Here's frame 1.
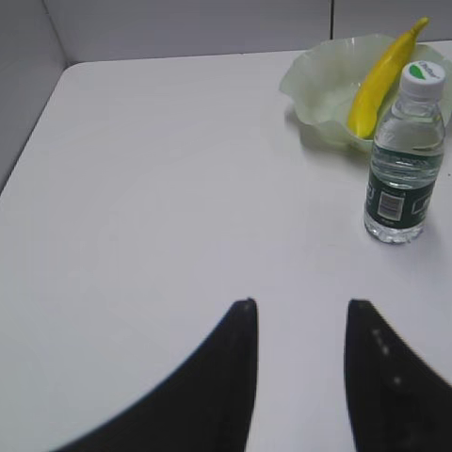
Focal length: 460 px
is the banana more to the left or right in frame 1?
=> right
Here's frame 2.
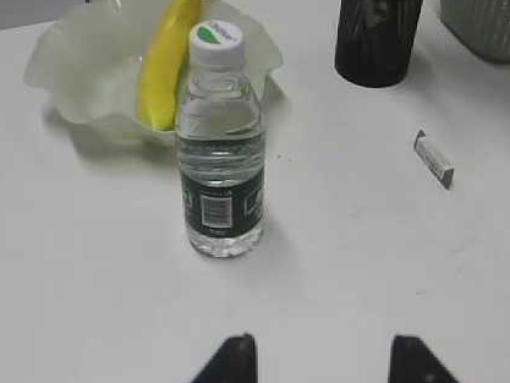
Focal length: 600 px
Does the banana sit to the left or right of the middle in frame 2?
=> left
